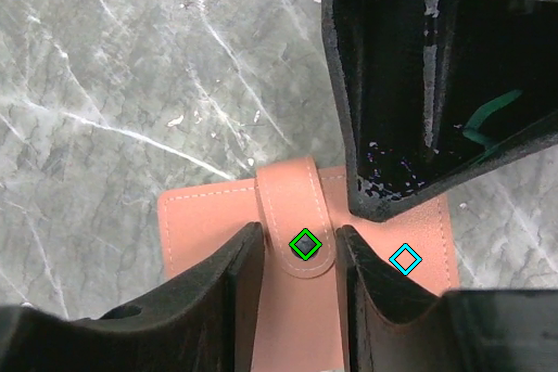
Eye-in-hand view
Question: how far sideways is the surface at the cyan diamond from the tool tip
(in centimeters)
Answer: right by 3.5cm

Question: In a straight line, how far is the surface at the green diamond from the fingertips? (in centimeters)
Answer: 0.7cm

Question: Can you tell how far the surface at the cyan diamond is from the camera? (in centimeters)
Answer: 15.3cm

